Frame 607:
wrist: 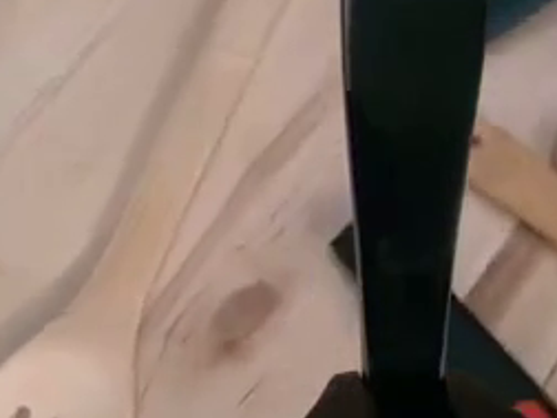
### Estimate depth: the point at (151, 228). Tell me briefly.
The point at (151, 228) is at a depth of 27.9 cm.

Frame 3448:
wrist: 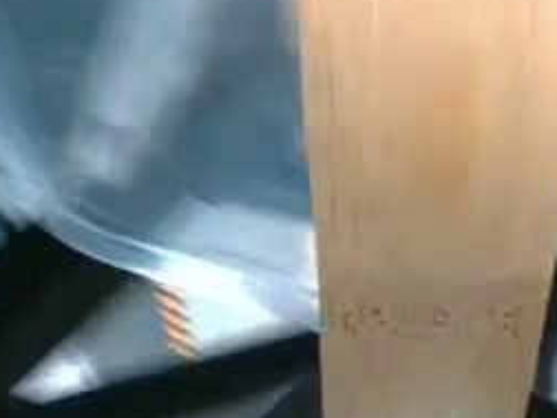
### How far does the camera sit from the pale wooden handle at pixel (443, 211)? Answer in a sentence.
Along the camera's viewing axis, the pale wooden handle at pixel (443, 211) is 6.2 cm out.

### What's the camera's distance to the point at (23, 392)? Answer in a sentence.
The photo places the point at (23, 392) at a depth of 18.0 cm.

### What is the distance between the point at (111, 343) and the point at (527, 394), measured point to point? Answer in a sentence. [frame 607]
A straight line from the point at (111, 343) to the point at (527, 394) would be 15.4 cm long.

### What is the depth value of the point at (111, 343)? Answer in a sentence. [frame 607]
As far as I can tell, the point at (111, 343) is 26.6 cm from the camera.

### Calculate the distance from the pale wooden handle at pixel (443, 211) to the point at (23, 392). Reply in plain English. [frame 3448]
Straight-line distance, the pale wooden handle at pixel (443, 211) to the point at (23, 392): 14.9 cm.

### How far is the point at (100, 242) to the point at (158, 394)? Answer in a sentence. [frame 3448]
Measured in 3D, the distance from the point at (100, 242) to the point at (158, 394) is 4.2 cm.

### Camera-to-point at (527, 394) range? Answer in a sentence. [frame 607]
The distance between the lens and the point at (527, 394) is 24.9 cm.

